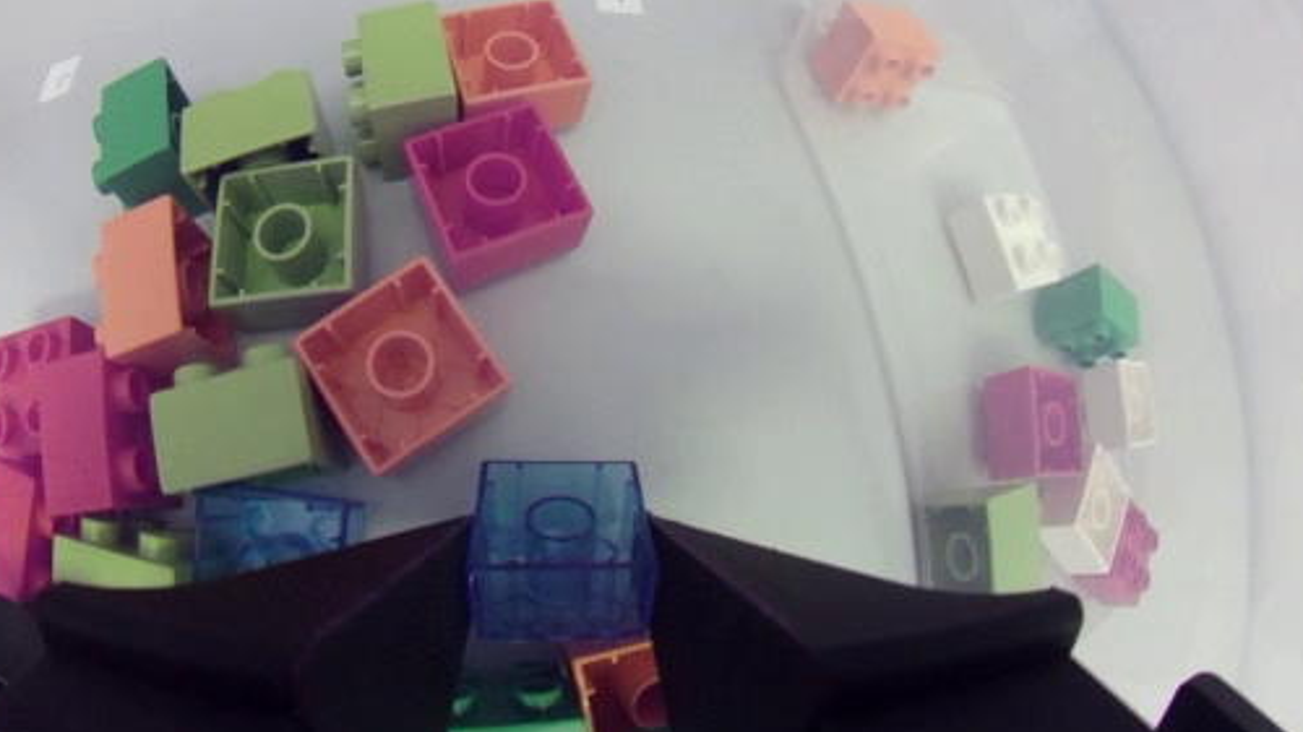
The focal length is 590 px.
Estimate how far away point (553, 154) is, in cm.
12.2
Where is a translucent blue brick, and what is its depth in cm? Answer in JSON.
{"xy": [558, 569], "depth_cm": 9.4}
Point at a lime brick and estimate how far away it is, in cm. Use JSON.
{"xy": [402, 95], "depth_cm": 11.1}
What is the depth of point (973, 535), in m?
0.113
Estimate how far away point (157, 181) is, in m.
0.108
